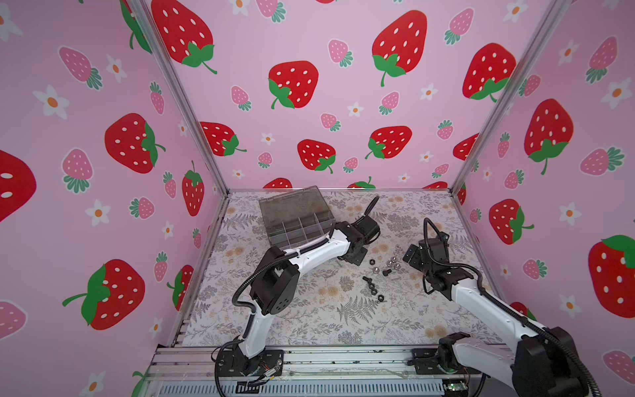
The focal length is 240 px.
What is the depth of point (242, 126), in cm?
99.7
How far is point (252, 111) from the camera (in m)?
0.949
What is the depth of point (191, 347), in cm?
78.5
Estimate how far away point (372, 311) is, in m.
0.858
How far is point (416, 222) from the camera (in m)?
1.107
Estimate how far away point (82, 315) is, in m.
0.544
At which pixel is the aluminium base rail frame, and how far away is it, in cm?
(186, 371), 74.1 cm
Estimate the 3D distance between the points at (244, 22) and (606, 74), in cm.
97.2
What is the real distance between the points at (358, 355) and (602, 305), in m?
0.649
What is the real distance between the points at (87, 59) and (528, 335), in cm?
108.8
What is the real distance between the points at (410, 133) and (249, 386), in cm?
109.3
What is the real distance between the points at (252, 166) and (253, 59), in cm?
46.3
